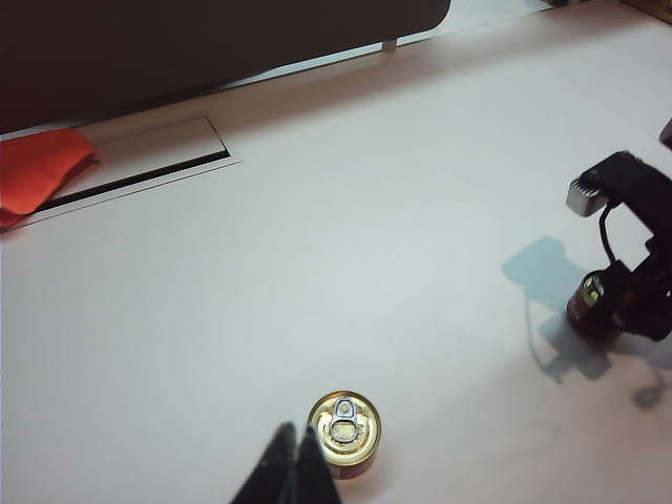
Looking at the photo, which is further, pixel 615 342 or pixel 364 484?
pixel 615 342

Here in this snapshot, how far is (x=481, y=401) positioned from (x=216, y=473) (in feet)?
0.72

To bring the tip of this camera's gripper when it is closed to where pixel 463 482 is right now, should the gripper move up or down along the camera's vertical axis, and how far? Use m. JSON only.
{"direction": "down", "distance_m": 0.134}

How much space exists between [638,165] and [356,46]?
0.49 meters

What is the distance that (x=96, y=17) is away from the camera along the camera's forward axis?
20.89 inches

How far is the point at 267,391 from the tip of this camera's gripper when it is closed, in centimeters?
32.2

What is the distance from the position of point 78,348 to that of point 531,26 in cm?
85.1

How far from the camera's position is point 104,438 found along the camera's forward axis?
0.38m

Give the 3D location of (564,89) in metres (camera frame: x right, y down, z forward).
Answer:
(0.326, -0.243, 0.713)

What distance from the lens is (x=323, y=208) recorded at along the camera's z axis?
542 mm

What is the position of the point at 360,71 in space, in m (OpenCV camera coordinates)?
(0.024, -0.278, 0.732)

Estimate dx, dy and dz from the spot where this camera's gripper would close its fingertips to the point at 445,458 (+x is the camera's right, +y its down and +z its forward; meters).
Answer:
(0.087, 0.121, 0.276)

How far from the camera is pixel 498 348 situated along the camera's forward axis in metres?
0.43

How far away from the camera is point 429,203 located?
0.55 meters

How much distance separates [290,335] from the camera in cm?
43.6

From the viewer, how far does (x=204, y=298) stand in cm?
46.0

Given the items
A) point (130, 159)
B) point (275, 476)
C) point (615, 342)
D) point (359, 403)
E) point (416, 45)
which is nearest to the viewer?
point (275, 476)

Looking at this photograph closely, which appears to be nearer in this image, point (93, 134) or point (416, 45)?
point (93, 134)

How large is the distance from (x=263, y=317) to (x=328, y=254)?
9.8 centimetres

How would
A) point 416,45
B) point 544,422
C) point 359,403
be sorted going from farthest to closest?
point 416,45 → point 544,422 → point 359,403

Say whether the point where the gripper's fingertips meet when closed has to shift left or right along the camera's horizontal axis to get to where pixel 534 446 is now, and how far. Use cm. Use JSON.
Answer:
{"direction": "right", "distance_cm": 15.9}

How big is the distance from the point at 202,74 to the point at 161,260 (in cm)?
29.1

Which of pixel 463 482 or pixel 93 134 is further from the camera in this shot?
pixel 93 134

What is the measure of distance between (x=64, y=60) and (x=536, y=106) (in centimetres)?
61.0

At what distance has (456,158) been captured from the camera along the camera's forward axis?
60.5 cm

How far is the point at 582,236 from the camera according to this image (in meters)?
0.52

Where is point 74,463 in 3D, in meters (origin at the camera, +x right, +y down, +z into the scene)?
(-0.206, 0.160, 0.363)
